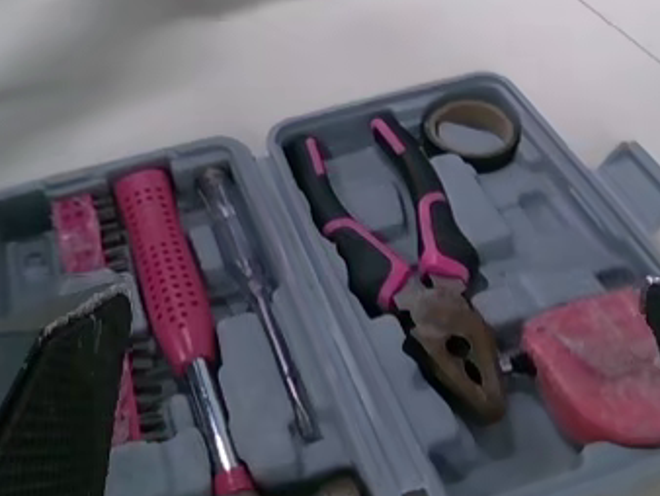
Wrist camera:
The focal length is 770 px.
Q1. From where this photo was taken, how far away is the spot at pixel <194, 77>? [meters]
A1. 0.400m

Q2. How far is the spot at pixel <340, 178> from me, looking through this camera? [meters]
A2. 0.333m

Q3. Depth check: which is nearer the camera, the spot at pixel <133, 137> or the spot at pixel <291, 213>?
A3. the spot at pixel <291, 213>

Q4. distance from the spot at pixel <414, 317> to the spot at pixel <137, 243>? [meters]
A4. 0.115m

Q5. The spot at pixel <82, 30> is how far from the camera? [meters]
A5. 0.434m

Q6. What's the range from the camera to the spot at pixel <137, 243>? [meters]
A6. 0.304m

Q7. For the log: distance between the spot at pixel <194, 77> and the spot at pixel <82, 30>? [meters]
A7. 0.085m

